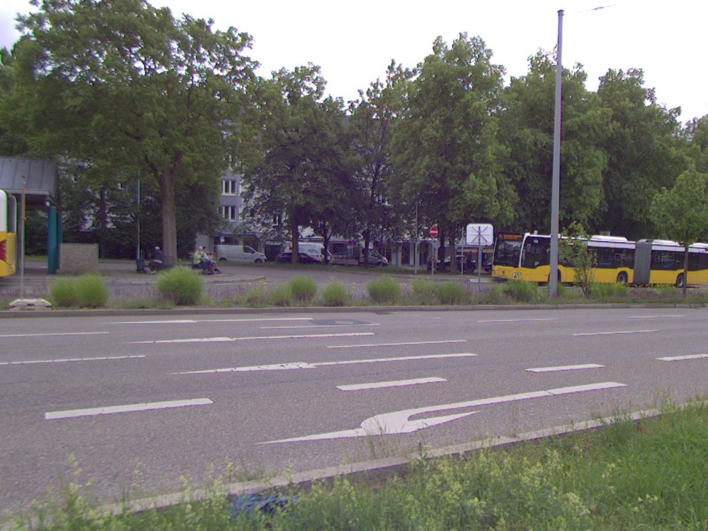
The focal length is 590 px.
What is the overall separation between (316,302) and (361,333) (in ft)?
19.0

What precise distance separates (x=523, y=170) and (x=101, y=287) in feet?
101

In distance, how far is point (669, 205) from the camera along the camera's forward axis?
26177 millimetres

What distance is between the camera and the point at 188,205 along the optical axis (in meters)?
47.5

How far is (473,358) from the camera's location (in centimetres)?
845

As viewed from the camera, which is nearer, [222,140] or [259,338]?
[259,338]

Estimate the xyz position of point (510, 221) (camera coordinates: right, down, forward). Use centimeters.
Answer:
(1053, -282, 3937)

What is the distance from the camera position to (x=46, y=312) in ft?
41.9

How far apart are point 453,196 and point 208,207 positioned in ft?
73.2

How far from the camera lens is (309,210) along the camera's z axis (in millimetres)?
44298

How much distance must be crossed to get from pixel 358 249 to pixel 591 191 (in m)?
26.5

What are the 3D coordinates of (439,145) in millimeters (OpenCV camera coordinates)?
(5485, -7340, 37484)

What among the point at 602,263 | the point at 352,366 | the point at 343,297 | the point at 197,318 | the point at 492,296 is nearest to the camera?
the point at 352,366

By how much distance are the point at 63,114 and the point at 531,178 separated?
2786 centimetres

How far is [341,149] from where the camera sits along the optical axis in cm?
4427

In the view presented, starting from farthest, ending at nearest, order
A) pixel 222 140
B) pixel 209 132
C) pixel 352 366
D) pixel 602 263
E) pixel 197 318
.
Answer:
pixel 602 263 > pixel 222 140 > pixel 209 132 > pixel 197 318 > pixel 352 366

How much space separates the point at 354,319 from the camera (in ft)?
43.9

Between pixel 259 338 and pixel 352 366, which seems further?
pixel 259 338

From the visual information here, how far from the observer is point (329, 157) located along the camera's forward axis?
1716 inches

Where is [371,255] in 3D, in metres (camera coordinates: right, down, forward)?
(1.86, -0.95, 59.22)

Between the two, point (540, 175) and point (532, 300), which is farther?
point (540, 175)

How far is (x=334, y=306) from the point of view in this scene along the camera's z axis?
16.6m

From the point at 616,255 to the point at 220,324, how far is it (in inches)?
1266
